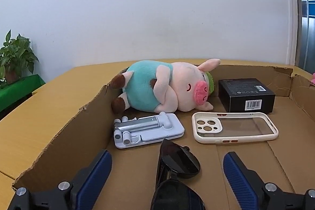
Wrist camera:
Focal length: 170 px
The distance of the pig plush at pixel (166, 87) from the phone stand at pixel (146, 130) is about 7.9 centimeters.
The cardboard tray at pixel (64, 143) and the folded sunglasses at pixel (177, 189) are 11.9 centimeters apart.
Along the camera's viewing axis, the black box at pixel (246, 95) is 27.9 centimeters out.
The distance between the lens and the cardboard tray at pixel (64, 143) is 14.0 centimeters.
